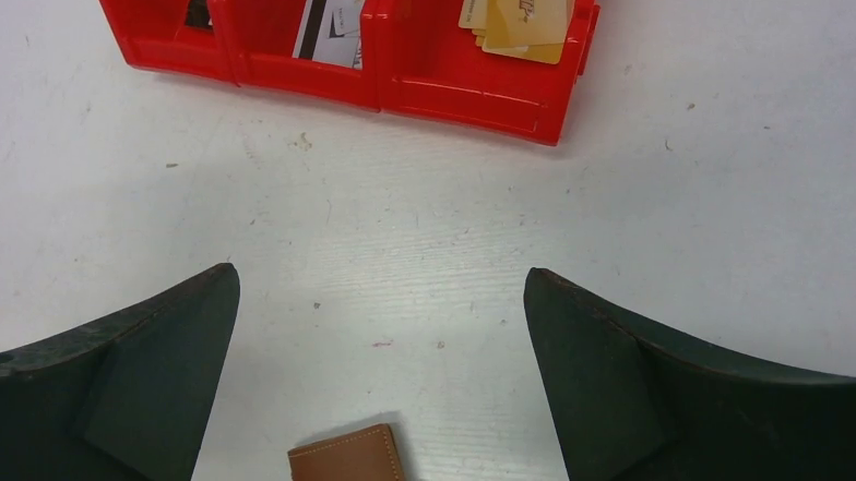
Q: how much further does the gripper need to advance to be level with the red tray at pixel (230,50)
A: Roughly 0.234 m.
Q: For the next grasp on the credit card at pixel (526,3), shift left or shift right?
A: Right.
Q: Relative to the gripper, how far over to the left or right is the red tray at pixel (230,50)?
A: 0.112 m left.
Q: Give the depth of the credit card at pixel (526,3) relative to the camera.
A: Roughly 0.331 m.
